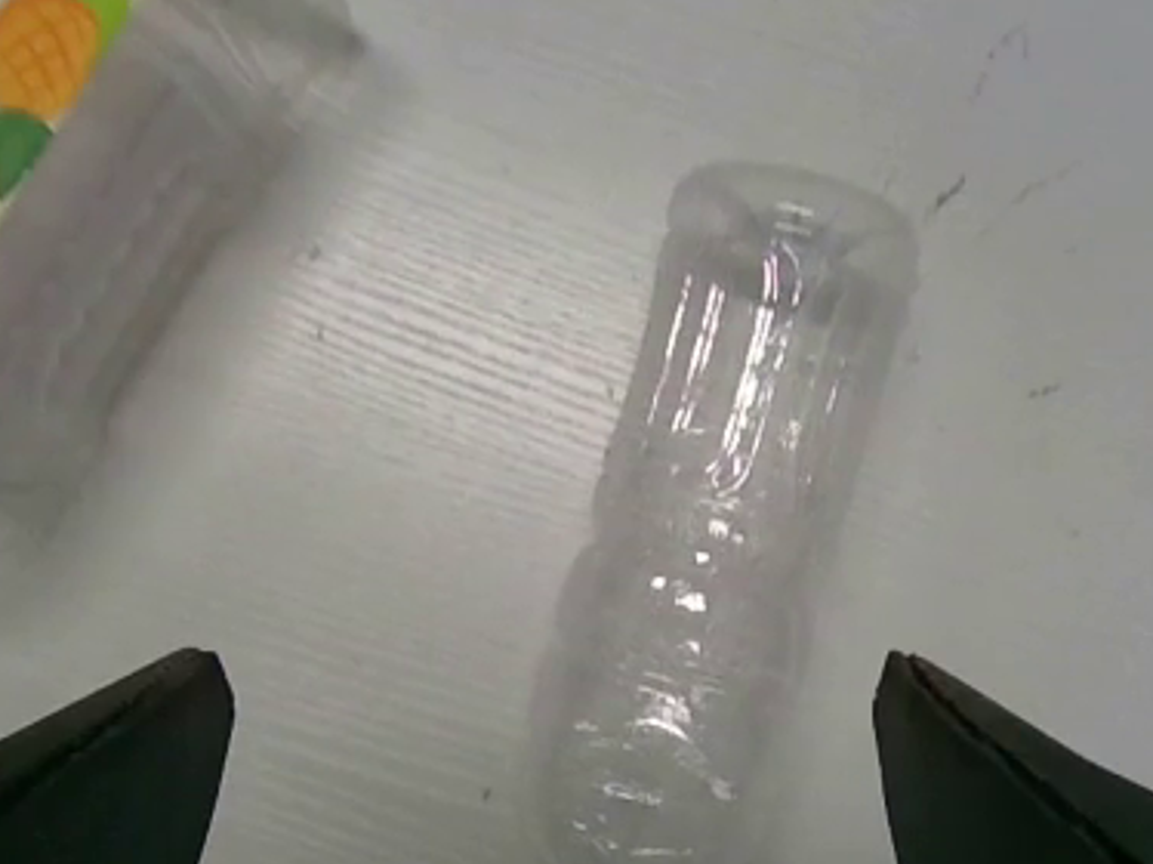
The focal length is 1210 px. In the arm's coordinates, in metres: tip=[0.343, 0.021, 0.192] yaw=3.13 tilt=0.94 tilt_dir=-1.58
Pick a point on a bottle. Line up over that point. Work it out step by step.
Bottle: pixel (790, 266)
Where the gripper would land: (582, 643)
Error right in the picture ≈ 0.056 m
Error up in the picture ≈ 0.105 m
Picture right, in the arm's axes = (cos(yaw), sin(yaw)) = (cos(3.13), sin(3.13)) = (-1.000, 0.012)
Picture up, in the arm's axes = (-sin(yaw), cos(yaw)) = (-0.012, -1.000)
Move = error right × picture right + error up × picture up = 0.056 × (-1.000, 0.012) + 0.105 × (-0.012, -1.000) = (-0.057, -0.104) m
Target = tip + move = (0.343, 0.021) + (-0.057, -0.104) = (0.286, -0.083) m
Length of the move = √((-0.057)² + (-0.104)²) = 0.119 m
Lined up already (within 0.02 m)? 0.119 ≥ 0.02, so no
